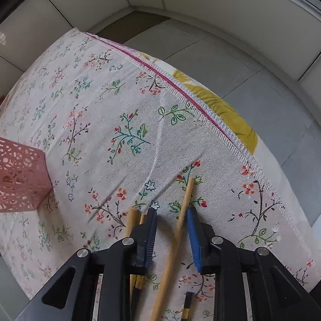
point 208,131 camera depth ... 12.6 cm.
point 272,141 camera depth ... 39.7 cm.
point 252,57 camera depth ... 45.8 cm.
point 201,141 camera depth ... 12.6 cm.
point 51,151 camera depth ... 17.6 cm.
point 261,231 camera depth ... 10.0 cm.
